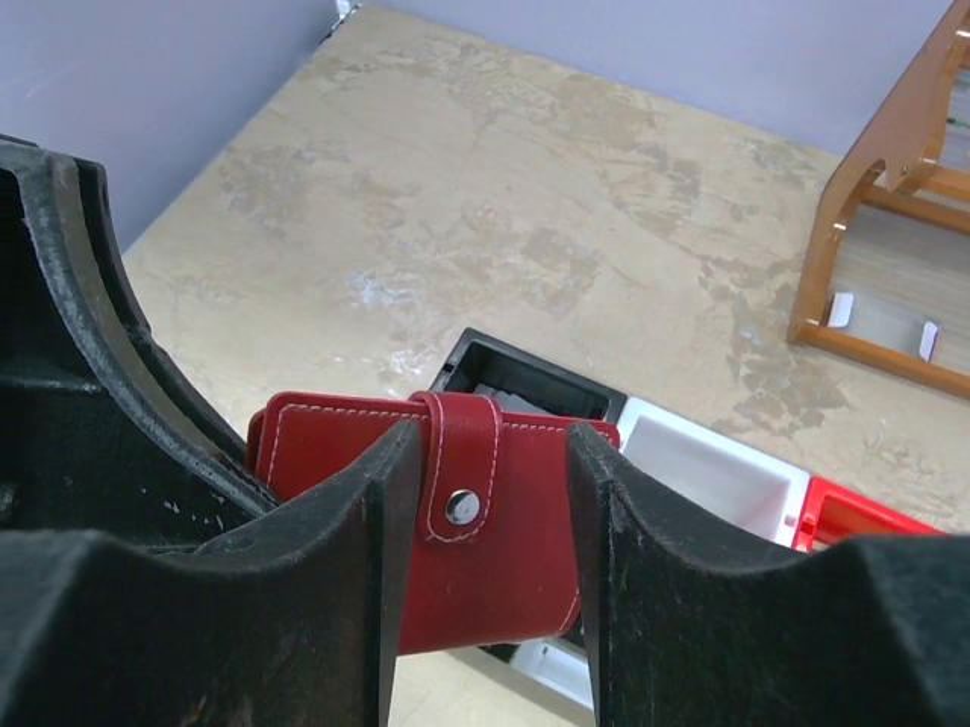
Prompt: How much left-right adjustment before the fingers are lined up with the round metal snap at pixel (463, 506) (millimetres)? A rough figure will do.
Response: left 7 mm

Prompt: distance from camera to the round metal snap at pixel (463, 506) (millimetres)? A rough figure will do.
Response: 157 mm

